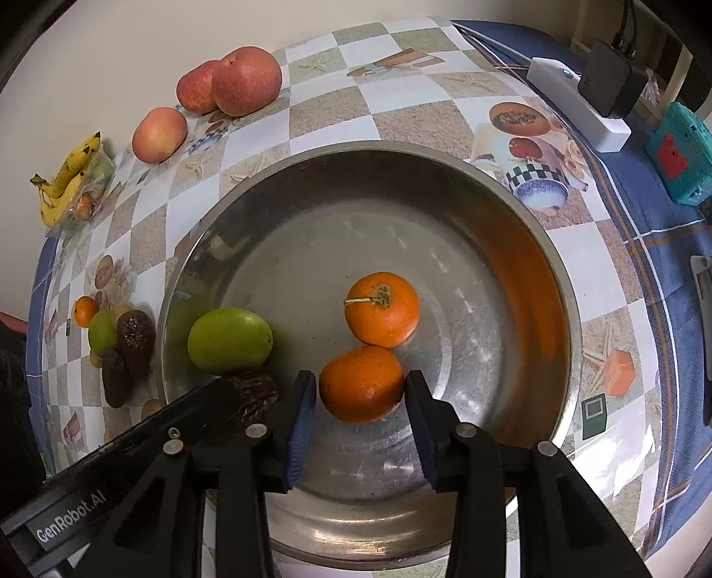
<question>Along the viewing direction, how far away is the steel bowl at (x=519, y=222)? In centimetres, please. Number only.</question>
<answer>12</answer>
<question>Report the depth value at the spot at pixel (x=573, y=188). In centimetres, please. Number only.</question>
<answer>15</answer>
<question>How far from the camera would you say the dark brown fruit at (x=254, y=395) is? In centimetres, please. Number only.</question>
<answer>14</answer>
<question>Please report the distance between the lens and the spot at pixel (x=180, y=169). In centimetres, please. Number only.</question>
<answer>24</answer>
<question>Tell me the distance between the camera and the stem at (x=361, y=300). In centimetres, please. Number only.</question>
<answer>12</answer>
<question>I'd like to know which is nearer the camera: the spot at pixel (x=421, y=380) or the green fruit at (x=229, y=334).</question>
<answer>spot at pixel (x=421, y=380)</answer>
